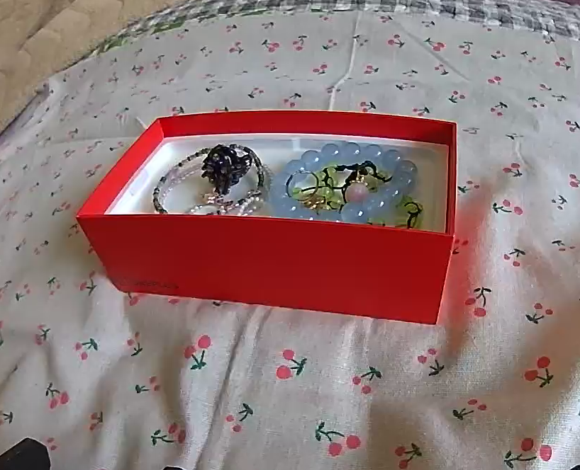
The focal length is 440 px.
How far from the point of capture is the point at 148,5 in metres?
0.540

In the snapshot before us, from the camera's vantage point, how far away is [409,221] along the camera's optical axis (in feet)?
0.617

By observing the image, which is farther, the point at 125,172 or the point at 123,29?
the point at 123,29

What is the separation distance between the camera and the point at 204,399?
18.2 centimetres

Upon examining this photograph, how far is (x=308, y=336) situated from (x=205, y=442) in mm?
67

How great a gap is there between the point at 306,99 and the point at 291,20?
14.4cm

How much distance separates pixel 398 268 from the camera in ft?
0.564

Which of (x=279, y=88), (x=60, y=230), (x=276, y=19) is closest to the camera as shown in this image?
(x=60, y=230)

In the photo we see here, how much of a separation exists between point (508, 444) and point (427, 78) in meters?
0.321

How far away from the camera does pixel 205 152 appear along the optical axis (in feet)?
0.812

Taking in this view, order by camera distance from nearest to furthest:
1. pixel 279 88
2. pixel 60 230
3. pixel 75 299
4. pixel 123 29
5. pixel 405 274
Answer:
1. pixel 405 274
2. pixel 75 299
3. pixel 60 230
4. pixel 279 88
5. pixel 123 29

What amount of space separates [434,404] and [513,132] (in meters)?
0.213

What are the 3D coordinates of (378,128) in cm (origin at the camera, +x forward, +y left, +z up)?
(22.9, -4.5, 5.9)

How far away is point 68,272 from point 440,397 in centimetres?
22.8

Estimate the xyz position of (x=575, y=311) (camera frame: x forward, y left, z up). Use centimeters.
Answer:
(17.0, -13.2, -3.0)

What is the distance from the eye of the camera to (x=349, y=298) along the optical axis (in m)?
0.193

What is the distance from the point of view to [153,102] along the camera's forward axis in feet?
1.199

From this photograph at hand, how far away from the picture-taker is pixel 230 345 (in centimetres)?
19.9

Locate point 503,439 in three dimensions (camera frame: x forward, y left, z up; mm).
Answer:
(134, -78, -74)

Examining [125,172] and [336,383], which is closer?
[336,383]

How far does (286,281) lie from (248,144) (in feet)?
0.311

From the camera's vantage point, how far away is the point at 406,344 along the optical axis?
0.609 ft

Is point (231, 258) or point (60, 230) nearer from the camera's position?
point (231, 258)
